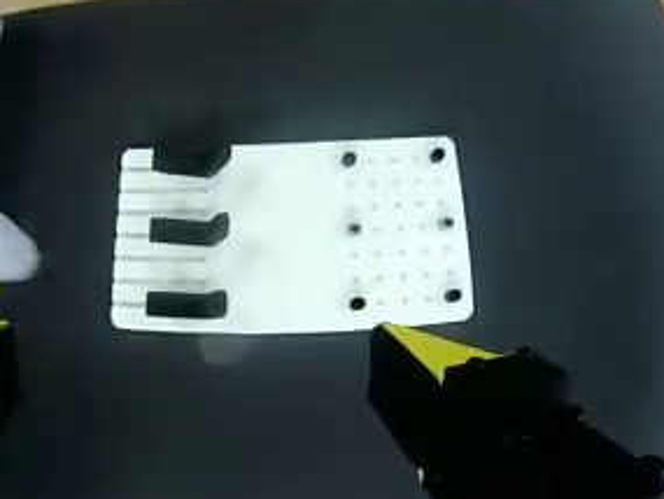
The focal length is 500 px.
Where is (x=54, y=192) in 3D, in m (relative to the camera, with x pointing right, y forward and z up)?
(-0.250, 0.396, 0.047)

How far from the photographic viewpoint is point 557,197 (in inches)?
16.91

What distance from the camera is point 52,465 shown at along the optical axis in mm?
351

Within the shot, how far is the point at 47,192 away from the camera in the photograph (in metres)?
0.396

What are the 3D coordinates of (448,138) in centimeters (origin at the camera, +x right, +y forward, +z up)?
(10.6, 42.5, 9.4)

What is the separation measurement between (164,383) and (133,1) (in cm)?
38.7

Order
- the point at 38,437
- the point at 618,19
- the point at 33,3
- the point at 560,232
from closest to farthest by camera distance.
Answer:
the point at 38,437, the point at 560,232, the point at 618,19, the point at 33,3

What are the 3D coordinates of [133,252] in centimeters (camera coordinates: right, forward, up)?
(-16.2, 38.6, -0.6)

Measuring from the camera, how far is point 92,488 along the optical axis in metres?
0.351

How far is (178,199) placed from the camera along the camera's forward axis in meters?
0.398

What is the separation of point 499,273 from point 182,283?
0.266m

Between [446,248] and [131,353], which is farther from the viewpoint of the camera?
[446,248]

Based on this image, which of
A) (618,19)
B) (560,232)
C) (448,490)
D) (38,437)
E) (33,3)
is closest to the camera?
(448,490)

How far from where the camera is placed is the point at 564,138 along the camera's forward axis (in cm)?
44.2

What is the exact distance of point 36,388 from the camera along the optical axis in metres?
0.363

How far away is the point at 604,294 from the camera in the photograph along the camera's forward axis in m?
0.415

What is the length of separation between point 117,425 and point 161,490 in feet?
0.221

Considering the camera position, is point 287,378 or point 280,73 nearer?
point 287,378

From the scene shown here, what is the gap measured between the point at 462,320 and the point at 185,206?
250mm

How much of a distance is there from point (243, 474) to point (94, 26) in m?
0.459

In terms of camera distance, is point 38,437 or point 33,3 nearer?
point 38,437

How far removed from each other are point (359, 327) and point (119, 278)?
199mm

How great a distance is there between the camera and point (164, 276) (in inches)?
15.19
